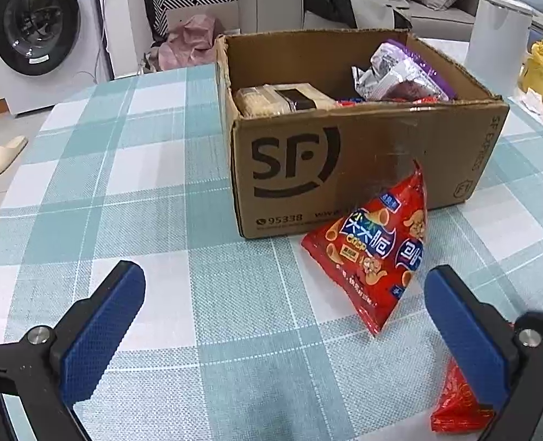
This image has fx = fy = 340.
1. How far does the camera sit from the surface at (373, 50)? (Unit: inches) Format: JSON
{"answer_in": 12.9}
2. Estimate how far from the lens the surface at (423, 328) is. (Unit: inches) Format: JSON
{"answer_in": 8.0}
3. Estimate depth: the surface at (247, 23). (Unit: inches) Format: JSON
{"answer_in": 60.8}
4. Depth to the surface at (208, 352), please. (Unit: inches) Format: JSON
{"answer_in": 8.1}
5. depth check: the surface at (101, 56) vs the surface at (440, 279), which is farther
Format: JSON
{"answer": "surface at (101, 56)"}
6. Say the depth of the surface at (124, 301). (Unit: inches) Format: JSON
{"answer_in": 3.9}
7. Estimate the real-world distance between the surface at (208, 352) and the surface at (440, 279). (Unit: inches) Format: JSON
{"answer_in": 6.2}
